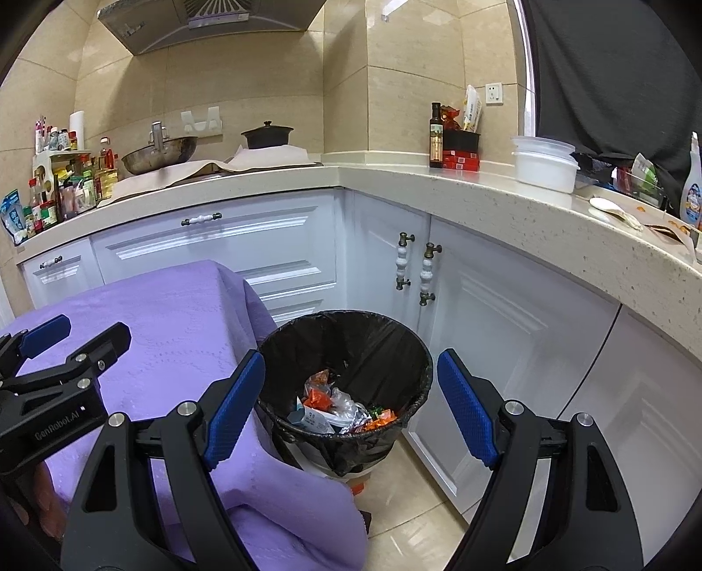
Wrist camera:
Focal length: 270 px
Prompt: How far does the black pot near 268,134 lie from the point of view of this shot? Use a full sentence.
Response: Relative to the camera, the black pot near 268,134 sits at a depth of 838 mm.

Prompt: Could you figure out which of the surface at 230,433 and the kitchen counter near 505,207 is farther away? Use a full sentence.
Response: In this photo, of the surface at 230,433 and the kitchen counter near 505,207, the more distant one is the kitchen counter near 505,207.

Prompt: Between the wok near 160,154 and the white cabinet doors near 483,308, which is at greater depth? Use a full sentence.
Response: Of the wok near 160,154 and the white cabinet doors near 483,308, the more remote from the camera is the wok.

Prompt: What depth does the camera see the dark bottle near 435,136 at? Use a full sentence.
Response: The z-distance from the camera to the dark bottle near 435,136 is 775 mm.

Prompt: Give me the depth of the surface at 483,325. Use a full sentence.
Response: Judging by eye, the surface at 483,325 is 376 mm from the camera.

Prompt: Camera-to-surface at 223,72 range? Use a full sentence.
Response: The distance from the camera to the surface at 223,72 is 863 mm.

